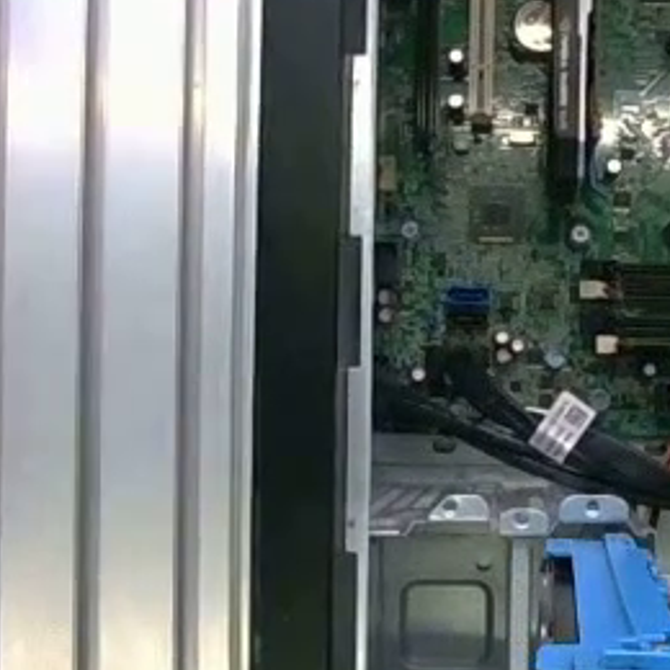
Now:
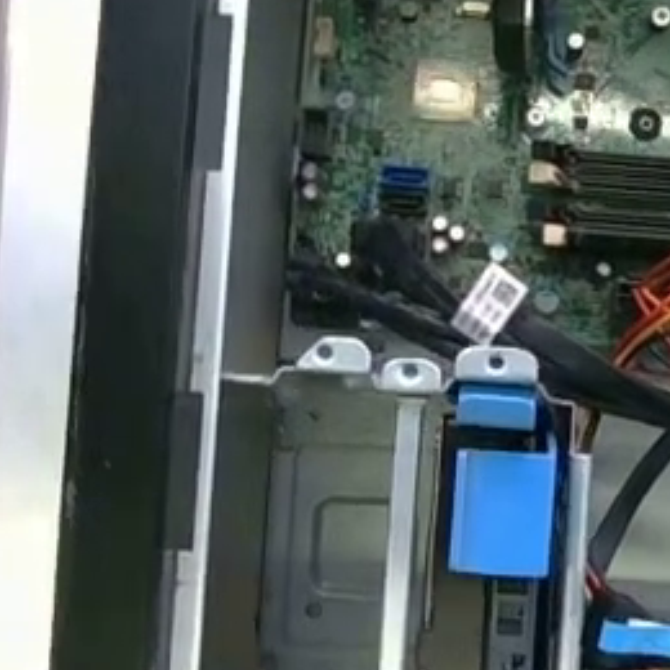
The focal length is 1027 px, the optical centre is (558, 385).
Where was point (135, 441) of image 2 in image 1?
[306, 599]
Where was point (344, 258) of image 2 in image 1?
[418, 373]
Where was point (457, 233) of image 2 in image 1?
[518, 345]
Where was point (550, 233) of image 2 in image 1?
[602, 343]
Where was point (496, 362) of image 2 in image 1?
[592, 505]
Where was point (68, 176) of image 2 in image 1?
[160, 305]
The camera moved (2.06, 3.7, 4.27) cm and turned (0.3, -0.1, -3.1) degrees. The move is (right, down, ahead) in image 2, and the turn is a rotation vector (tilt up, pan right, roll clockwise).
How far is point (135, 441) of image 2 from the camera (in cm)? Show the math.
Same point in image 1: (306, 599)
Lens distortion: small
Without the rotation = (306, 599) rotated by (-0.3, 0.1, 3.1) degrees = (296, 591)
Parallax in x = 296 - 135 = 161 px
Pixels from centre = 296 - 558 = -262 px
Depth = (focal length * move right - pixels from centre * move ahead) / parallax = (1027 * 2.06 - (-262) * 4.27) / 161 = (2115.62 - (-1118.74)) / 161 = 3234.36 / 161 = 20.1 cm
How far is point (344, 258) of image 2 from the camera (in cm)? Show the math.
Same point in image 1: (418, 373)
Lens distortion: small
Without the rotation = (418, 373) rotated by (-0.3, 0.1, 3.1) degrees = (421, 371)
Parallax in y = 371 - 258 = 113 px
Pixels from centre = 371 - 385 = -14 px
Depth = (focal length * move down - pixels from centre * move ahead) / parallax = (1027 * 3.7 - (-14) * 4.27) / 113 = (3799.9 - (-59.78)) / 113 = 3859.68 / 113 = 34.2 cm
